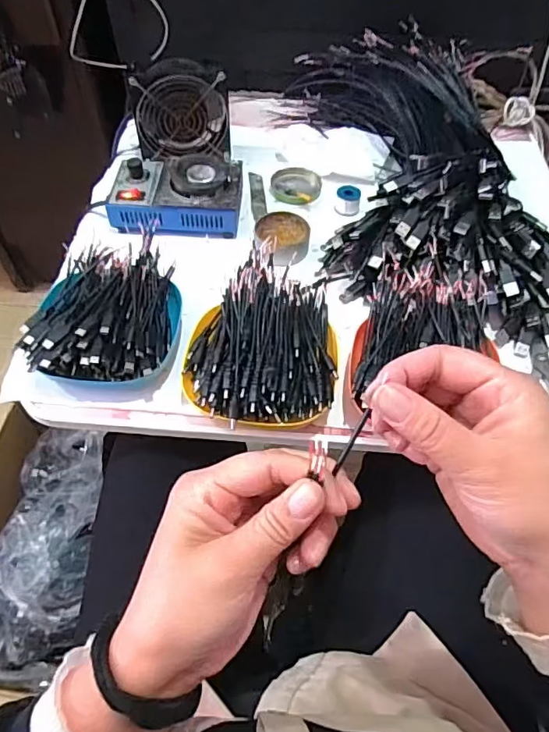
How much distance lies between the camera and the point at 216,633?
232 millimetres

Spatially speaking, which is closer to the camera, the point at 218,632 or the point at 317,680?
the point at 218,632

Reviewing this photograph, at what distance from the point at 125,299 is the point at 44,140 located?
1.751 feet

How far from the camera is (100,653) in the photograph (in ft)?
0.78

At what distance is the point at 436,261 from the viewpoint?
0.51 meters

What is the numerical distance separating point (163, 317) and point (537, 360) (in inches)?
14.70

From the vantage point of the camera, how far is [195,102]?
64.0 cm

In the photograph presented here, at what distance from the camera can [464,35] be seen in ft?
2.37

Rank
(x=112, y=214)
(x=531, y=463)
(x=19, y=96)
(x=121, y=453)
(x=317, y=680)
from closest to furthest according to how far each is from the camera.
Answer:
(x=531, y=463) → (x=317, y=680) → (x=121, y=453) → (x=112, y=214) → (x=19, y=96)

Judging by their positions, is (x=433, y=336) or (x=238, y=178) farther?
(x=238, y=178)

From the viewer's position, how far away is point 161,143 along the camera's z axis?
67.5 cm

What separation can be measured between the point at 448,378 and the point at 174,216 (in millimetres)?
429

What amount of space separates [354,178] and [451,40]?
265 millimetres

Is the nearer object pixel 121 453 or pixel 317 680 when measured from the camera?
pixel 317 680

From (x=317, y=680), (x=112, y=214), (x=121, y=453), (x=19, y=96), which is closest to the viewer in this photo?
(x=317, y=680)

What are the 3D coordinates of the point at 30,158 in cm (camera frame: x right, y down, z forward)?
(-41.0, -34.8, 86.5)

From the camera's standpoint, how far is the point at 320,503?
24.1cm

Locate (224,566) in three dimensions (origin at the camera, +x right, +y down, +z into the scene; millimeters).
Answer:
(-22, 90, 233)

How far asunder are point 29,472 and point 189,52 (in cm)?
67.8

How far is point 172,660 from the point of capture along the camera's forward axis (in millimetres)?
228

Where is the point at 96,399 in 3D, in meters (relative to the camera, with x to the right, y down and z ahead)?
(-0.166, 0.032, 0.481)

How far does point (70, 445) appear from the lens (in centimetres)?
72.4

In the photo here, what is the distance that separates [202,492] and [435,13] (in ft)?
2.51
